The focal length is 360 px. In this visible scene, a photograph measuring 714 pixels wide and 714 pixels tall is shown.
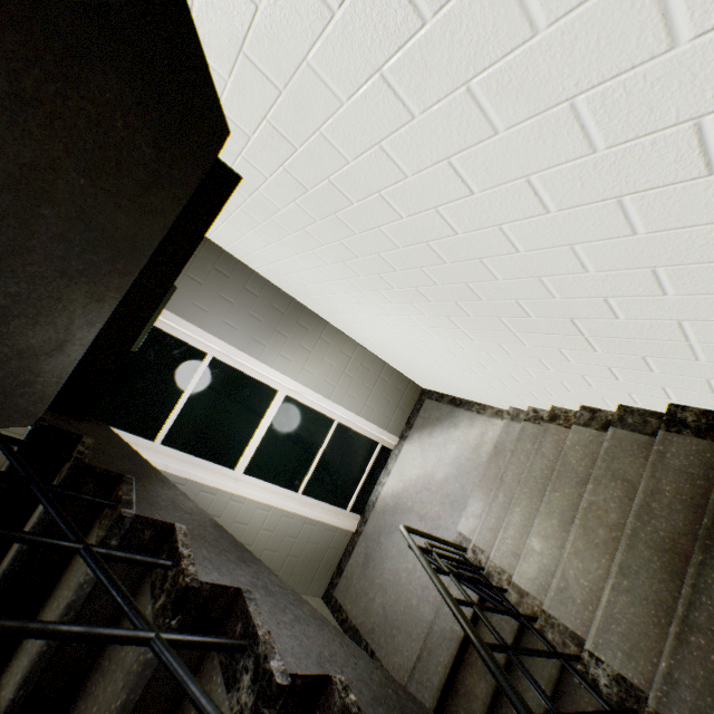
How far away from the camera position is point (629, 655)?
1636 mm

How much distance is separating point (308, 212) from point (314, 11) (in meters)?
1.05

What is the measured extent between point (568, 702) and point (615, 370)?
9.25ft

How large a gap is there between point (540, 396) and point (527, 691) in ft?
7.89

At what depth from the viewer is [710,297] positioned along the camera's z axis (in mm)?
1193

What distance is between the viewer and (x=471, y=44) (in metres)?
0.85

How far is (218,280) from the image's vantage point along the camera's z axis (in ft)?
11.4

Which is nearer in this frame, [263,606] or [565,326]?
[263,606]

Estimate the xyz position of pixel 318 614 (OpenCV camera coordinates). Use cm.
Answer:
(-12, 83, 115)

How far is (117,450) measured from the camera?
1.60 m

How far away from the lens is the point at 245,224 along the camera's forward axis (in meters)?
2.61

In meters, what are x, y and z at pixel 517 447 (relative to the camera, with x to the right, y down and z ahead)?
(1.45, 0.82, 3.24)

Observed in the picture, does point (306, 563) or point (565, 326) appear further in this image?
point (306, 563)

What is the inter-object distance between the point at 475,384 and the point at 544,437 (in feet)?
2.71

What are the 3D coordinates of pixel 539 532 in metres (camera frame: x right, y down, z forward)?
(1.26, 1.21, 2.46)

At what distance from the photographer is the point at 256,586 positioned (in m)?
1.12

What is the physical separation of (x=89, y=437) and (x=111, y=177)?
109 centimetres

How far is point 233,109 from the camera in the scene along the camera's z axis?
1493mm

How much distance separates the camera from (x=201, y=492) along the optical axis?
3.60m

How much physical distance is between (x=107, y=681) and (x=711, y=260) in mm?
2155

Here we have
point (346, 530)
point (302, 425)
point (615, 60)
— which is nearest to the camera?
point (615, 60)

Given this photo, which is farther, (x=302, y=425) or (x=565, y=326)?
(x=302, y=425)

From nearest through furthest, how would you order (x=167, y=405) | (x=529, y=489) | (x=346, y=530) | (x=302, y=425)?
(x=529, y=489) → (x=167, y=405) → (x=302, y=425) → (x=346, y=530)
